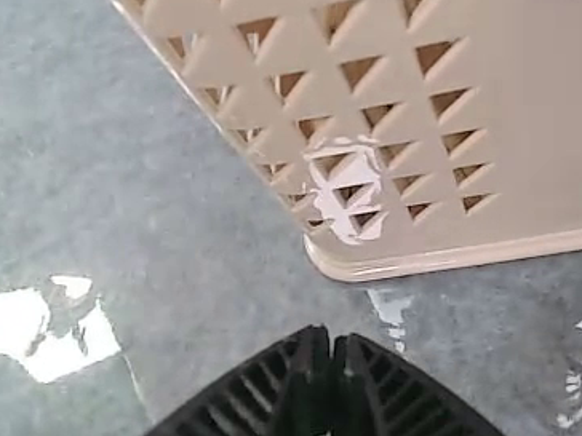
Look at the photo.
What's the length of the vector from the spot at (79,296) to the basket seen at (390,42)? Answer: 6.9 in
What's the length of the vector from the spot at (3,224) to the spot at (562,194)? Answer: 8.6 in
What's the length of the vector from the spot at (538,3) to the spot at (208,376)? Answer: 6.3 in
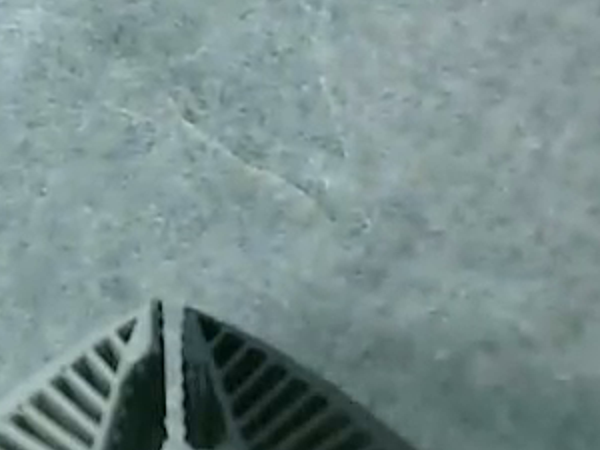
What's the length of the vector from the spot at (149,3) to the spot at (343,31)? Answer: 1.4 in
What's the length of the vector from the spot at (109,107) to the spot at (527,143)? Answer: 2.9 in
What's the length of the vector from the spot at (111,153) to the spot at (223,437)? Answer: 2.6 in
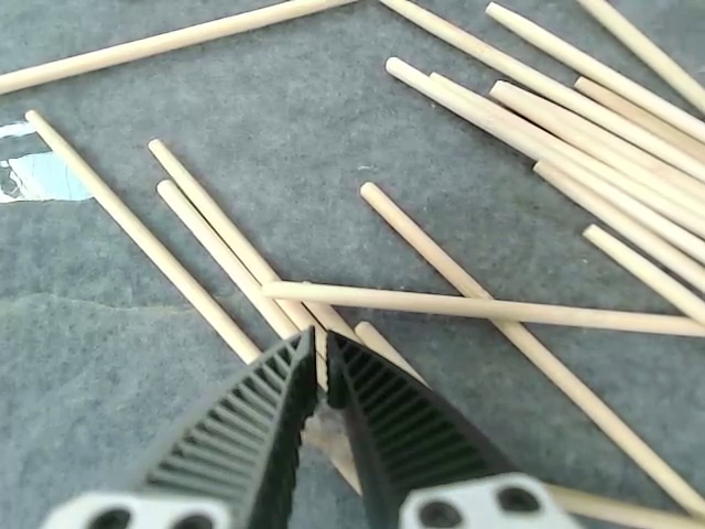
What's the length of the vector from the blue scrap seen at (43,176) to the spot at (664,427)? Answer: 8.0 in
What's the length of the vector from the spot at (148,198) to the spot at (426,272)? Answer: 3.6 in
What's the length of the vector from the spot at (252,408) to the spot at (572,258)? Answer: 4.3 in
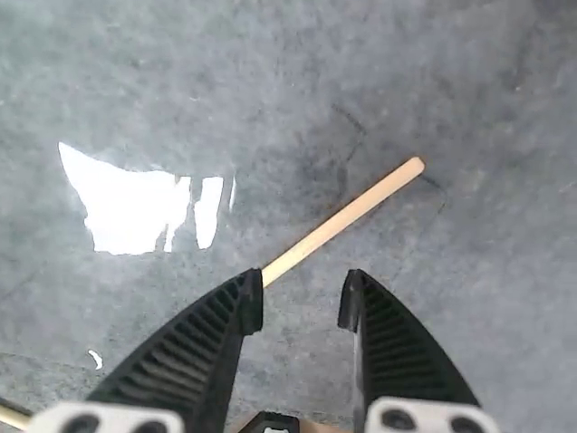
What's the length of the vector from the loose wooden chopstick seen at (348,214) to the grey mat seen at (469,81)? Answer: 2.2 in
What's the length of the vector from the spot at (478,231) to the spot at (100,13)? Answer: 5.6 in
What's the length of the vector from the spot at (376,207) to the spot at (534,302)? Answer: 2.9 in
